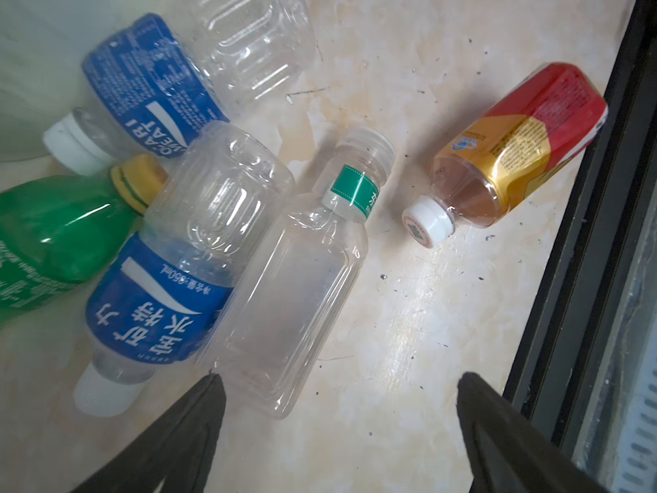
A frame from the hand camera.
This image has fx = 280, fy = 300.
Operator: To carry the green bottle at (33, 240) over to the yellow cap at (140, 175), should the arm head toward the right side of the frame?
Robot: yes
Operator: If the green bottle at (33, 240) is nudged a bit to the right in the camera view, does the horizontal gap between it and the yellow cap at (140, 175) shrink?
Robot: yes
